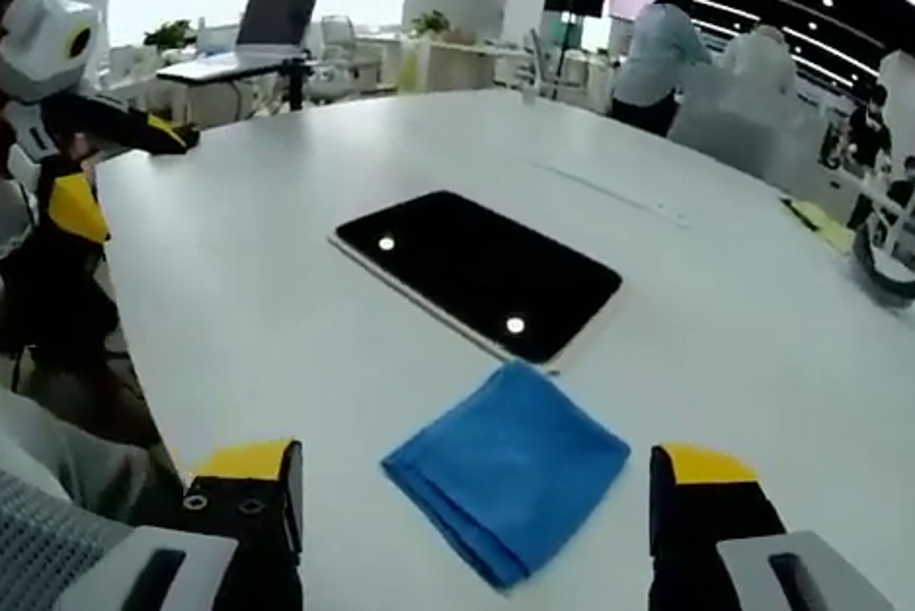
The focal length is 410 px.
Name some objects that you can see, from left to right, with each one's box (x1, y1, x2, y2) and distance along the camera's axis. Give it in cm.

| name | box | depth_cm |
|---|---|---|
| green potted plant | [142, 20, 195, 53] | 207.1 |
| office chair | [306, 16, 380, 103] | 396.8 |
| black tablet | [334, 191, 620, 365] | 32.9 |
| blue cloth | [382, 361, 630, 590] | 18.6 |
| green potted plant | [412, 10, 451, 37] | 441.5 |

